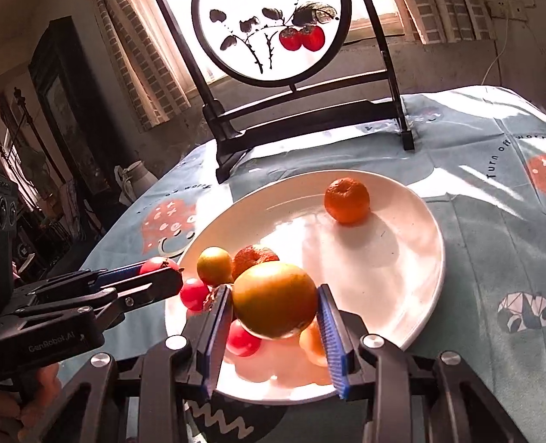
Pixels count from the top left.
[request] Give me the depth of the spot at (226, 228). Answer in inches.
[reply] 12.4 in
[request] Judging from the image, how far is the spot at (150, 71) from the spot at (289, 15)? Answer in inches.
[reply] 38.6 in
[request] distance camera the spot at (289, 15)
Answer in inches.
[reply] 12.8 in
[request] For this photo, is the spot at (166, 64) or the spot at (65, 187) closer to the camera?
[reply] the spot at (166, 64)
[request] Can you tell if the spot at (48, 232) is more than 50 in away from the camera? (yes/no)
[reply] yes
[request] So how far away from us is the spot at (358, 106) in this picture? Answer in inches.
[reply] 16.0 in
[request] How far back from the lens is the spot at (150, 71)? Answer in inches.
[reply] 39.5 in
